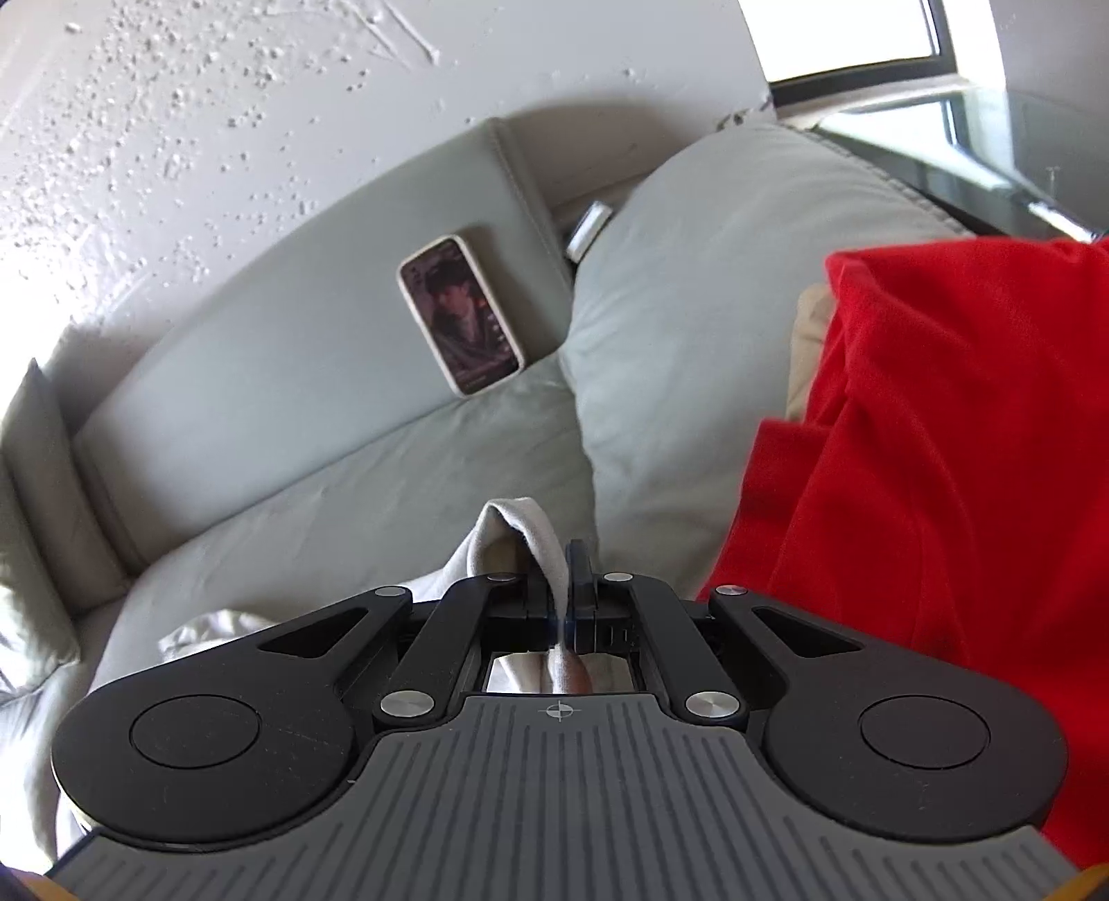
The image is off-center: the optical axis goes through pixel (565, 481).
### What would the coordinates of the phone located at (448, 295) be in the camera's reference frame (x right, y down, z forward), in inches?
(-4.5, -5.8, 18.7)

